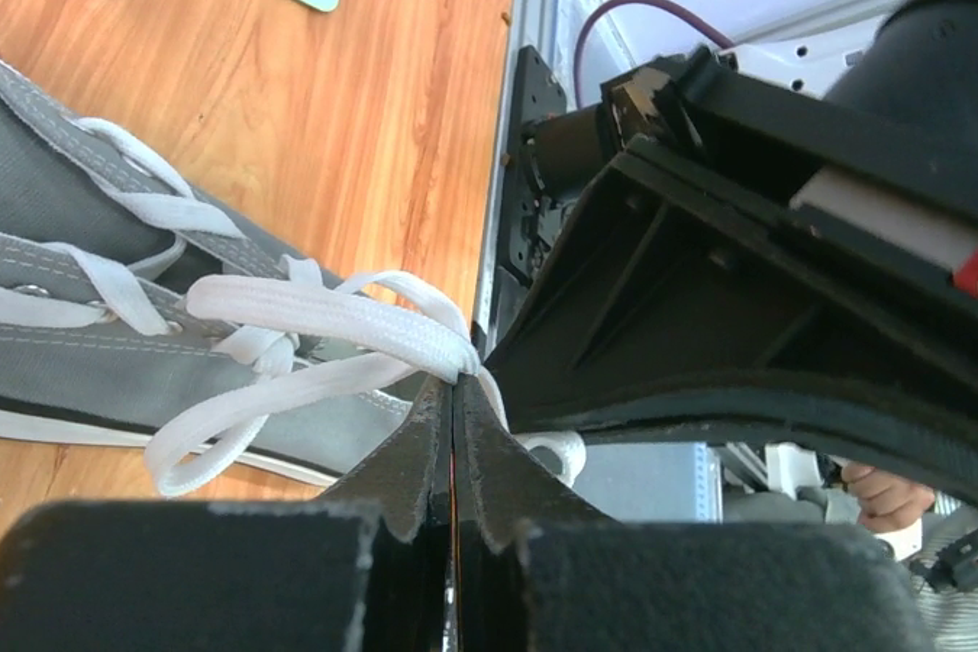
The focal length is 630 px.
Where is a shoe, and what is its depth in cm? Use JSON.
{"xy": [70, 307], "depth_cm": 15.1}
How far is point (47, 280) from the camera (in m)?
0.147
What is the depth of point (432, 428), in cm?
10.6
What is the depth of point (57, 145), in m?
0.147
